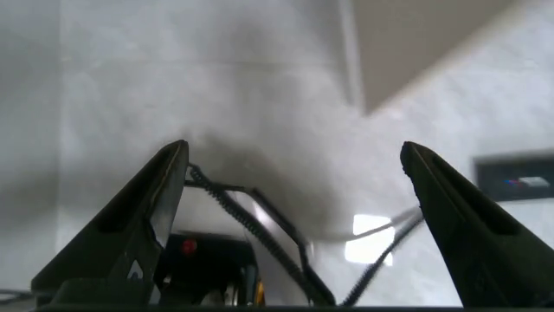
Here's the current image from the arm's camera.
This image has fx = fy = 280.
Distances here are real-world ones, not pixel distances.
Any idea how far the spot at pixel 318,116 is from the spot at pixel 212,177?
Approx. 337 mm.
Any idea how far the spot at pixel 185,128 is from the spot at pixel 139,68?
Approx. 233 mm.
Any idea how far the spot at pixel 523,137 is from the spot at pixel 68,16?
Approx. 1277 mm.
Check which of the spot at pixel 523,137 and the spot at pixel 139,68 is farther from the camera.
The spot at pixel 139,68.
Checking: how far is the spot at pixel 68,16 from my camera right now?
Approx. 854 mm.
What's the camera depth reading for the spot at pixel 212,177?
Approx. 796 mm.
